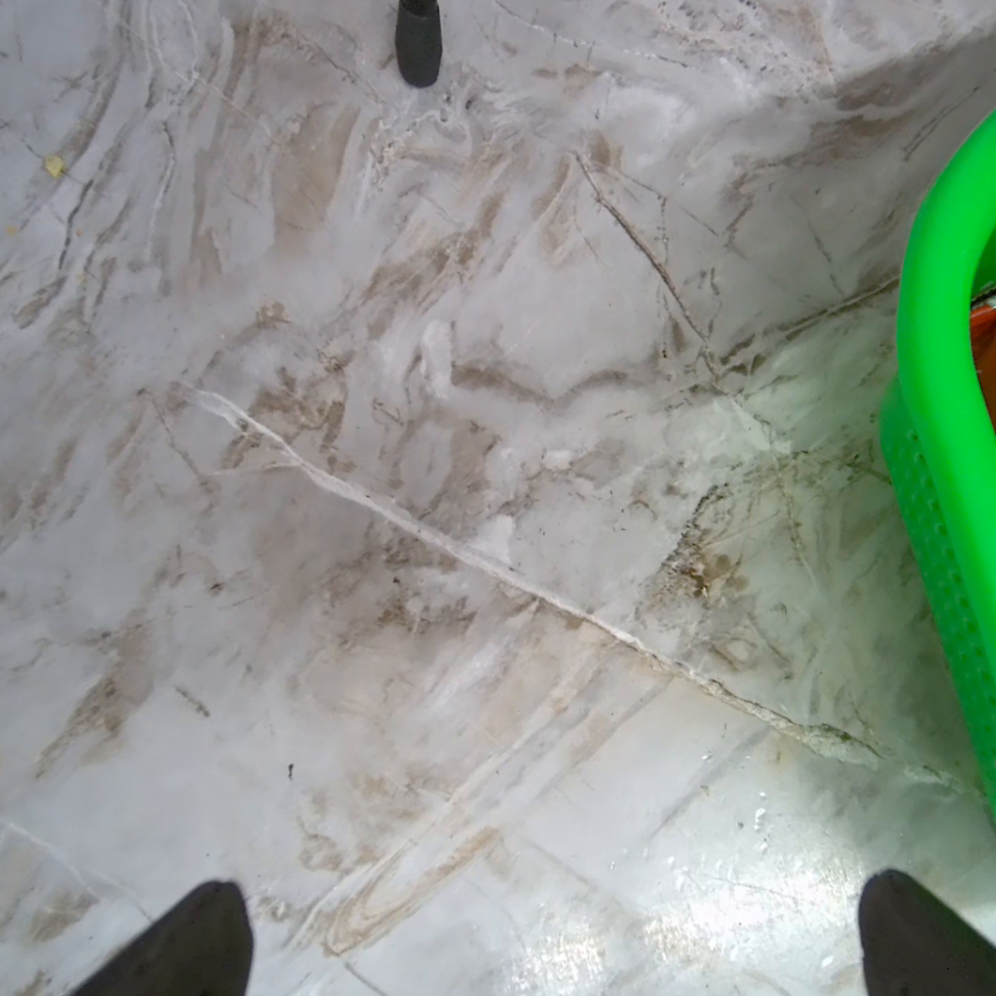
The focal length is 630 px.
- What left/right and up/down correction puts the basket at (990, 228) dead ahead of the jaws?
- 10.8 cm right, 8.4 cm up
- If the hand keeps moving straight where it points, how far until the fingertips are level with the basket?
- 10.9 cm
